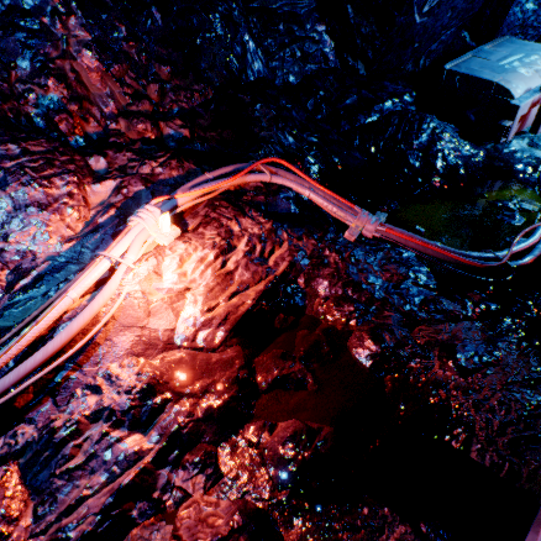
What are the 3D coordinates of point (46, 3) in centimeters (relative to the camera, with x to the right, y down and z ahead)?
(-182, -216, 319)

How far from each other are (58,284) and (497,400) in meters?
2.92

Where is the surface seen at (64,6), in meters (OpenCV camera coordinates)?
(-1.70, -2.16, 3.24)

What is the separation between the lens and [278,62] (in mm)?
5078

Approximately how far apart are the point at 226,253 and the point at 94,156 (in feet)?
4.94

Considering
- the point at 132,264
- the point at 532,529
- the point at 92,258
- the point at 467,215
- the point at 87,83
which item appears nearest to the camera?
the point at 532,529

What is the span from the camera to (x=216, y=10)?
4092mm

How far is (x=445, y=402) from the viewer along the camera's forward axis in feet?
7.95

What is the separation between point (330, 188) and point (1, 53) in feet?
10.7

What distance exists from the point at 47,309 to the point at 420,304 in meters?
2.60

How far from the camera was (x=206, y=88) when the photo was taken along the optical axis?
4.13m

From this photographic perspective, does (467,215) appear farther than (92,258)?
Yes

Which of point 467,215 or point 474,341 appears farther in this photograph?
point 467,215

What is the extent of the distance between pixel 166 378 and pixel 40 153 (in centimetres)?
205

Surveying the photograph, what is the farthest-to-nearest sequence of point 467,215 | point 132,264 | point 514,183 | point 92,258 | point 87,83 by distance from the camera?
point 514,183
point 467,215
point 87,83
point 92,258
point 132,264

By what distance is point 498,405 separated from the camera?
2.37 metres

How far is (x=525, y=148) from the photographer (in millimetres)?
5078

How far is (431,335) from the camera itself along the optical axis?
2.87m

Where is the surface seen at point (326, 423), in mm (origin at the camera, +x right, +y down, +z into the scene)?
(333, 923, 2373)

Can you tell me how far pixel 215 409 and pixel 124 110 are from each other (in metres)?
3.01

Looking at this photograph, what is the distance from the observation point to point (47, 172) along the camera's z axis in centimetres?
299

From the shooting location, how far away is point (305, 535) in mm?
1857

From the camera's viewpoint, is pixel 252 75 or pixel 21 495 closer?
pixel 21 495
